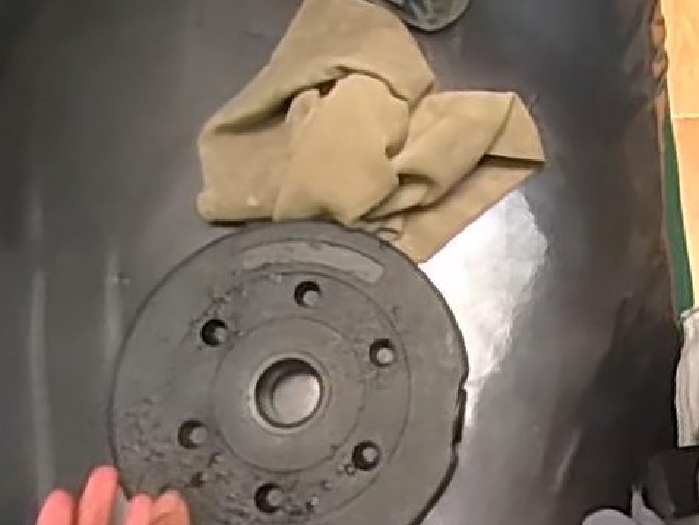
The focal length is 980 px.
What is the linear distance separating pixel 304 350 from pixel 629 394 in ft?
0.57

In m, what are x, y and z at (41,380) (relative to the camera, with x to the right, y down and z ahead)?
(-0.159, 0.060, 0.566)

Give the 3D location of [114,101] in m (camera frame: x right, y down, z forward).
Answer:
(-0.134, -0.094, 0.594)

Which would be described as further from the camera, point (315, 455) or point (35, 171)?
point (35, 171)

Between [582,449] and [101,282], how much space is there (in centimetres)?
27.0

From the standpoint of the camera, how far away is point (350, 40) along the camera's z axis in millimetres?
539

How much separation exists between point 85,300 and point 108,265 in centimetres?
2.1

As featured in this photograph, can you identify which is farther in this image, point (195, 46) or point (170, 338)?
point (195, 46)

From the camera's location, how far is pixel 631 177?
56.0cm

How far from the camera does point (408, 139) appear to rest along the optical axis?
0.51 metres

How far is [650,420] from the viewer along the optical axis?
50.5cm

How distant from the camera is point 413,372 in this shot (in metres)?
0.50

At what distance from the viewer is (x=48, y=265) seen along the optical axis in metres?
0.57

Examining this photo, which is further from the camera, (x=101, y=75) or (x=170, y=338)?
(x=101, y=75)

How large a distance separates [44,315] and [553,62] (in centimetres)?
30.7

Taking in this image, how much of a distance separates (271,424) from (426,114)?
0.580ft

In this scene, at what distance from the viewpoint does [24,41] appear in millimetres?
621

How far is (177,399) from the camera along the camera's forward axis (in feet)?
1.68

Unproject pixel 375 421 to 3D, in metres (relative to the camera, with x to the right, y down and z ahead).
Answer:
(0.014, 0.076, 0.493)

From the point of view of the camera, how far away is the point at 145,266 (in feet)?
1.83

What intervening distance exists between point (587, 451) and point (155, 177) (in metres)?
0.28
